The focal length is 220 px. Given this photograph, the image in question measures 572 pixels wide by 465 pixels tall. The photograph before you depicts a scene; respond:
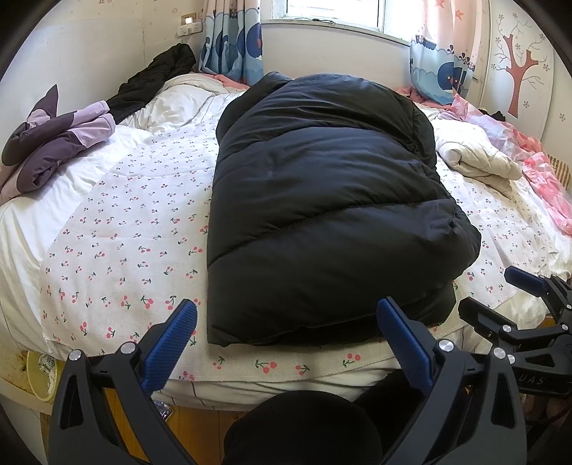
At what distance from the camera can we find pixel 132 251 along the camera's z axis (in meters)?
0.249

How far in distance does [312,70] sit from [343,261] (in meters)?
1.255

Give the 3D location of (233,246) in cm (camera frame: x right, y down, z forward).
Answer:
(-3.5, 0.4, 14.7)

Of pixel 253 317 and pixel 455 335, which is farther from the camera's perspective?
pixel 455 335

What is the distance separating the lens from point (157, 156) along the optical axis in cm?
46.2

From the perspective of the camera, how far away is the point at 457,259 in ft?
0.405

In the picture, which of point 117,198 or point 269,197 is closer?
point 269,197

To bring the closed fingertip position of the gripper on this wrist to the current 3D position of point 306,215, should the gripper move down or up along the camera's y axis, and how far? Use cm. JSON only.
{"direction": "up", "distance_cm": 5.0}

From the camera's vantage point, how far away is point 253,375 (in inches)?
6.74

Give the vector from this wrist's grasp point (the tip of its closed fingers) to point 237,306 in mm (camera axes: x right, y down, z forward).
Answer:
(-29, 6, 1)

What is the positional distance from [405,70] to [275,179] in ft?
4.711

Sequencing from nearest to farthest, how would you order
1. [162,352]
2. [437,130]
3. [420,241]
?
[162,352] → [420,241] → [437,130]

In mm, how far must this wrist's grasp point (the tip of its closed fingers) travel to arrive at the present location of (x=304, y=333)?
53

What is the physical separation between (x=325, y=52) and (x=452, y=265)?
1.273 metres

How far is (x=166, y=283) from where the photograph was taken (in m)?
0.224

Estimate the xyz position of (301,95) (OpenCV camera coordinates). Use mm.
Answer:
(19, -164, 211)

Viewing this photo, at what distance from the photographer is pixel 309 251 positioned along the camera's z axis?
4.99 inches

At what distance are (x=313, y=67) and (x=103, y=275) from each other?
1284 millimetres

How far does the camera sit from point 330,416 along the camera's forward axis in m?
0.130

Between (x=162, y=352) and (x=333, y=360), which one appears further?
(x=333, y=360)

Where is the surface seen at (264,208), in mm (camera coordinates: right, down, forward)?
(-13, -21, 144)

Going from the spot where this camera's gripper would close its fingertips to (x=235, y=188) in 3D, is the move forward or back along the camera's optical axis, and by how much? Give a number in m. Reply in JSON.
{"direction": "forward", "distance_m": 0.032}

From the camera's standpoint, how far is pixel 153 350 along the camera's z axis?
65 millimetres

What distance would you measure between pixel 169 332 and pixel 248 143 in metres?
0.180

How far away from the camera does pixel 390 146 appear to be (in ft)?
0.580

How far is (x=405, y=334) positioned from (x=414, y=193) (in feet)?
0.379

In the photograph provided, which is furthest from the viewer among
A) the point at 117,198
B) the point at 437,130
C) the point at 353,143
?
the point at 437,130
